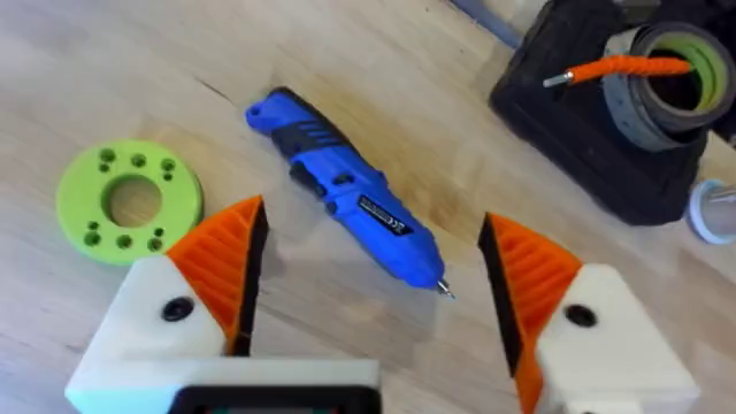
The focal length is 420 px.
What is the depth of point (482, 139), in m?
0.43
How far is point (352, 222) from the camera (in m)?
0.33
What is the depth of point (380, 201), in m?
0.33
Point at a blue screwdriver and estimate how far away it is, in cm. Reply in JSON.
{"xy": [344, 188], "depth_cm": 32.7}
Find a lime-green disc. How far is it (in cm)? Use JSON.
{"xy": [128, 200], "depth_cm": 30.8}
